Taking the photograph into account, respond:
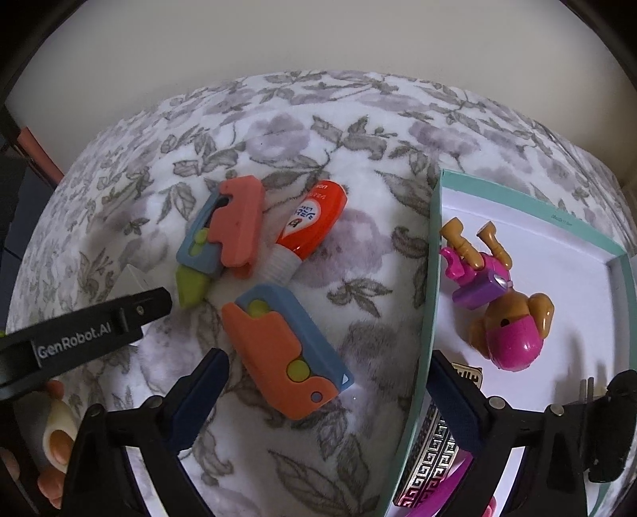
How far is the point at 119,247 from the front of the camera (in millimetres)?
177

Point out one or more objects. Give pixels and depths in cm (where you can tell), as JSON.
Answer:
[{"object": "teal-walled box", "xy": [433, 259]}, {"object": "green blade", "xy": [191, 288], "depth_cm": 13.7}, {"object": "orange tube", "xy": [311, 230], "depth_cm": 13.5}, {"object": "orange-and-blue toy knife", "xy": [287, 353], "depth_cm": 11.1}]

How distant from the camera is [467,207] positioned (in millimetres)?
143

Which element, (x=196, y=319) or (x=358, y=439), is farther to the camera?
(x=196, y=319)

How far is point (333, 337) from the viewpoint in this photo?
130 millimetres

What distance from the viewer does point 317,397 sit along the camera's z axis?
10.2cm

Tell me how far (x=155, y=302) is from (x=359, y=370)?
12.4 centimetres

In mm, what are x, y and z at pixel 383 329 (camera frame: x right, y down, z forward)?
(33, 27, 129)

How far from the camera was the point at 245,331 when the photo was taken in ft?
0.377

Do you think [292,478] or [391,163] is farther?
[391,163]

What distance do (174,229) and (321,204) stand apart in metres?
0.125

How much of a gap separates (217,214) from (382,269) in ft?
0.363

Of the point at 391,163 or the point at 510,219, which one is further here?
the point at 391,163

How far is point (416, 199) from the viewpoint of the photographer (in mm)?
156

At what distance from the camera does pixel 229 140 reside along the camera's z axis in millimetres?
202

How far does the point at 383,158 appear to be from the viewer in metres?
0.172

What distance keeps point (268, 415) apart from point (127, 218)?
230 millimetres

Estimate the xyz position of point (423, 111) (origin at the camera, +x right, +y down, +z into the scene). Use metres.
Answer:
(0.105, -0.176, 0.196)
